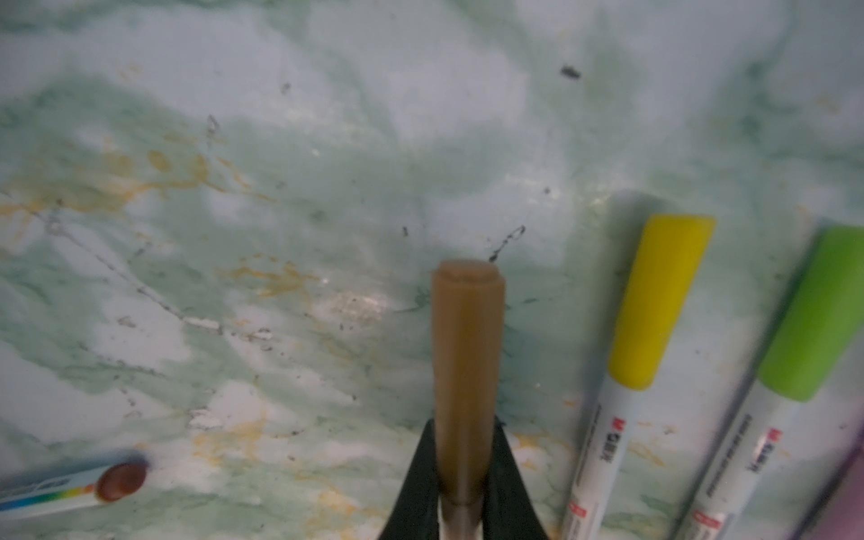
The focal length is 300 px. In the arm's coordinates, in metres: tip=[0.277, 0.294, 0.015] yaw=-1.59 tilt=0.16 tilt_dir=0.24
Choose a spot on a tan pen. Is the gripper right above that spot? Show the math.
Tan pen: at (463, 443)
Going straight down, the gripper lands at: (453, 434)
Offset right in the picture: about 0.004 m
Offset up in the picture: about 0.022 m (measured in the arm's xy plane; from this camera angle, the point appears below the landing spot)
Picture right, in the arm's axes = (cos(yaw), sin(yaw)) = (cos(-1.59), sin(-1.59)) = (-0.019, -1.000)
Picture up, in the arm's axes = (-sin(yaw), cos(yaw)) = (1.000, -0.019)
Move = offset right * picture right + offset up * picture up = 0.004 * (-0.019, -1.000) + 0.022 * (1.000, -0.019) = (0.022, -0.004) m
New position = tip + move = (0.277, 0.294) + (0.022, -0.004) = (0.299, 0.290) m
Distance to move = sqrt(0.022^2 + (-0.004)^2) = 0.022 m
Lined up (within 0.02 m)? 0.022 >= 0.02, so no
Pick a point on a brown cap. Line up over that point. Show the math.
Brown cap: at (121, 480)
Going straight down, the gripper lands at: (453, 434)
Offset right in the picture: about -0.112 m
Offset up in the picture: about -0.019 m
Picture right, in the arm's axes = (cos(yaw), sin(yaw)) = (cos(-1.59), sin(-1.59)) = (-0.019, -1.000)
Picture up, in the arm's axes = (-sin(yaw), cos(yaw)) = (1.000, -0.019)
Move = offset right * picture right + offset up * picture up = -0.112 * (-0.019, -1.000) + (-0.019) * (1.000, -0.019) = (-0.017, 0.112) m
New position = tip + move = (0.277, 0.294) + (-0.017, 0.112) = (0.260, 0.406) m
Distance to move = sqrt((-0.017)^2 + 0.112^2) = 0.113 m
Lined up to begin with (within 0.02 m)? 0.113 >= 0.02, so no
